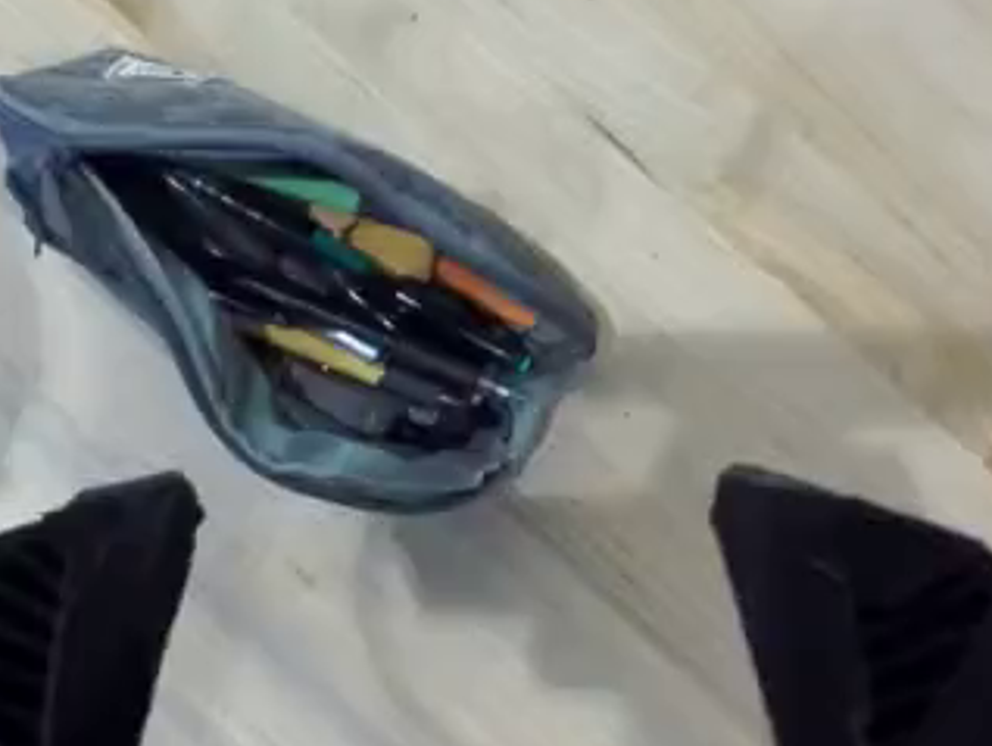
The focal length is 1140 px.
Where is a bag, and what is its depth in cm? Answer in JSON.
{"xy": [110, 110], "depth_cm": 37.0}
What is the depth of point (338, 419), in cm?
43.0
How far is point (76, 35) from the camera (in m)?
0.460
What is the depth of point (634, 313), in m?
0.441
